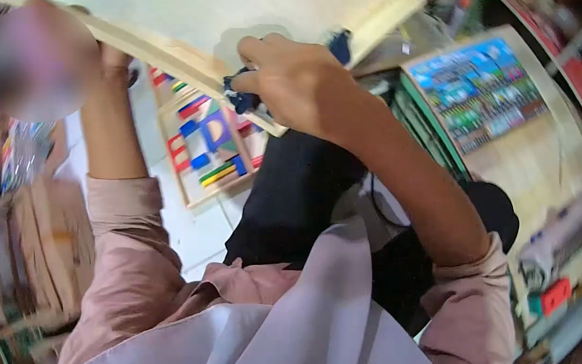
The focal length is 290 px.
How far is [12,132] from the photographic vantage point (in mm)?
1004

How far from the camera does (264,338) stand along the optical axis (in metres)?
0.184

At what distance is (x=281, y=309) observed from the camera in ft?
0.721

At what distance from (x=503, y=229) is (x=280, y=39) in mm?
432

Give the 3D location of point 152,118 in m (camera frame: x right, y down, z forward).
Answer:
(-0.513, -0.250, 0.980)

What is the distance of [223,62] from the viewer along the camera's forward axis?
11.10 inches

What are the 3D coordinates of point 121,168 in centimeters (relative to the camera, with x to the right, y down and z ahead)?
(-17.6, -1.8, 26.5)

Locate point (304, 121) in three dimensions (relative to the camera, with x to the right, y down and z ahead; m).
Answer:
(0.011, -0.048, 0.227)

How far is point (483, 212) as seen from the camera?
0.418 m

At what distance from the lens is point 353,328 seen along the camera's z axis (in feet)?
0.659

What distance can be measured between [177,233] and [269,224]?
0.565 metres

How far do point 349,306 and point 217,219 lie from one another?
0.722m

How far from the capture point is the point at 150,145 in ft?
3.260

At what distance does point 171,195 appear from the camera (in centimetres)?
93.0

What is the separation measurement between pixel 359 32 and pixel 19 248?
4.752 ft

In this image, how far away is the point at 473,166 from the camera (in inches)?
18.75

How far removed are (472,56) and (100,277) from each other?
0.761 m

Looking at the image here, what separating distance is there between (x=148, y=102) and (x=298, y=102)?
0.969m
